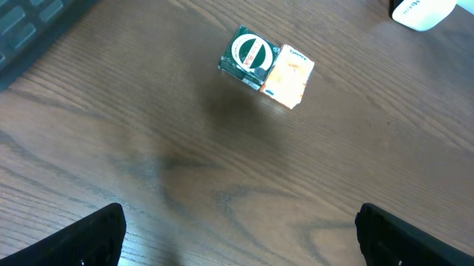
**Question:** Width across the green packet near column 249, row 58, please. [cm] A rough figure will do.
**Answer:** ~6 cm

